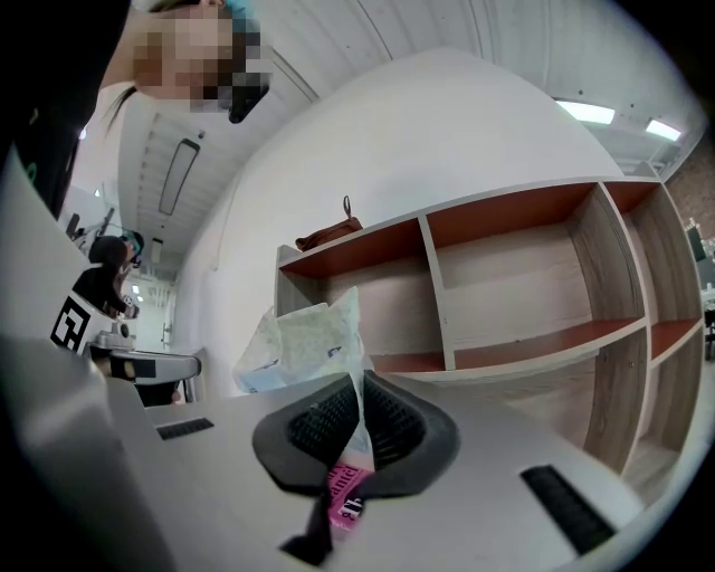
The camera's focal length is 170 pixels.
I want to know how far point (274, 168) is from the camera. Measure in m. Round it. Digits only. 0.83
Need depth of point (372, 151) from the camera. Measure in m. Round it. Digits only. 0.46
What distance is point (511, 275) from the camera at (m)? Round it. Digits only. 0.25
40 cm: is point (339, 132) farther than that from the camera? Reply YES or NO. YES
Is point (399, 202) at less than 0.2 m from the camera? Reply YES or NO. NO
